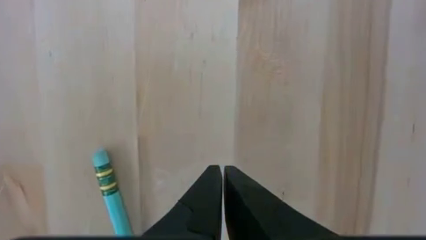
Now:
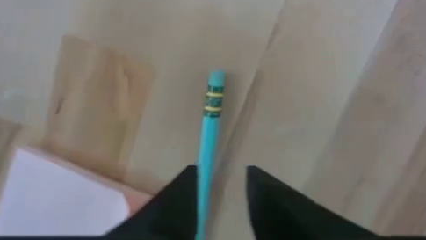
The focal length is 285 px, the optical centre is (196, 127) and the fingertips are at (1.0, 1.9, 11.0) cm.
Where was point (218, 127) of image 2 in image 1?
[117, 201]
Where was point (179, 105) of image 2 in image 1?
[77, 191]
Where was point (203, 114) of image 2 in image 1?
[102, 194]
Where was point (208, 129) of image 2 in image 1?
[111, 207]
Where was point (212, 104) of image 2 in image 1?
[104, 183]
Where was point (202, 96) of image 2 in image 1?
[95, 176]
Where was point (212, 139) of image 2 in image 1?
[118, 214]
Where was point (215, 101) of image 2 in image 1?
[106, 179]
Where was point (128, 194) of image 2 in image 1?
out of view
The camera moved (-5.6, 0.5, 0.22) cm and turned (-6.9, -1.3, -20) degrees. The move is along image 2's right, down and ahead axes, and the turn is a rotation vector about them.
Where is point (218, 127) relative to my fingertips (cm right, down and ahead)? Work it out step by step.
Match in image 1: (117, 201)
Lens distortion: small
Corrected for the turn = (117, 201) rotated by (6.9, 1.3, 20) degrees = (111, 136)
Disparity in x = 111 - 218 = -107 px
Pixels from centre = 111 - 196 = -85 px
Depth = (focal length · move right - pixels from centre · move ahead) / disparity = (285 · (-5.6) - (-85) · 0.22) / (-107) = (-1596 - (-18.7)) / (-107) = -1577.3 / (-107) = 14.7 cm
Right of the camera = (x - centre x) · depth / focal length = (218 - 196) · 14.7 / 285 = 1.1 cm
Down from the camera = (y - centre y) · depth / focal length = (127 - 127) · 14.7 / 285 = 0.0 cm
Offset = (right, down, depth) - fingertips = (1.1, 0.0, 14.7) - (1.0, 1.9, 11.0) = (0.1, -1.9, 3.7) cm
Would closing now pinch that exact spot? no
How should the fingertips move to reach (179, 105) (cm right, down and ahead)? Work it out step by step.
Match in image 1: (77, 191)
Lens distortion: small
Corrected for the turn = (77, 191) rotated by (6.9, 1.3, 20) degrees = (77, 114)
Disparity in x = 77 - 179 = -102 px
Pixels from centre = 77 - 196 = -119 px
Depth = (focal length · move right - pixels from centre · move ahead) / disparity = (285 · (-5.6) - (-119) · 0.22) / (-102) = (-1596 - (-26.18)) / (-102) = -1569.82 / (-102) = 15.4 cm
Right of the camera = (x - centre x) · depth / focal length = (179 - 196) · 15.4 / 285 = -0.9 cm
Down from the camera = (y - centre y) · depth / focal length = (105 - 127) · 15.4 / 285 = -1.2 cm
Offset = (right, down, depth) - fingertips = (-0.9, -1.2, 15.4) - (1.0, 1.9, 11.0) = (-1.9, -3.1, 4.4) cm
Would closing now pinch that exact spot? no
